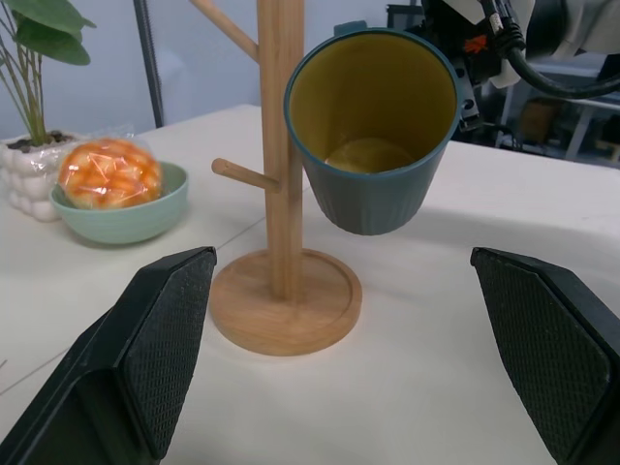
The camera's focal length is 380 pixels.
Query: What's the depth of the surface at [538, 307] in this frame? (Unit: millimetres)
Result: Roughly 75 millimetres.
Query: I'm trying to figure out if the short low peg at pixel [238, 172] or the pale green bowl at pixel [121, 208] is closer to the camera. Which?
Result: The short low peg.
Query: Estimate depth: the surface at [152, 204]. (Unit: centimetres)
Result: Roughly 37.4 centimetres.
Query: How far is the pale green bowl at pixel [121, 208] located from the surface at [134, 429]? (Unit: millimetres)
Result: Roughly 341 millimetres.
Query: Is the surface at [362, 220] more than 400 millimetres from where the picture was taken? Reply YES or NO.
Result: NO.
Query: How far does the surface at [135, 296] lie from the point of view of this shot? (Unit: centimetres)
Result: Roughly 6.9 centimetres.
